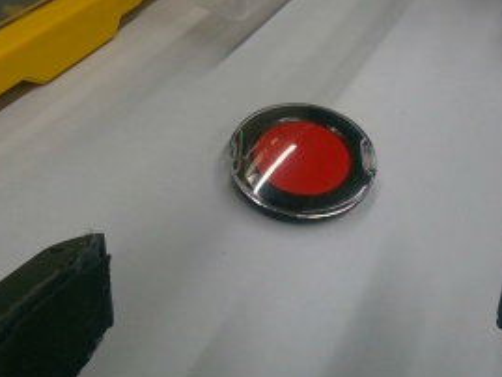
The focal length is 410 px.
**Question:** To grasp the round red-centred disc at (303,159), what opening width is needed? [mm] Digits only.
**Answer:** 40

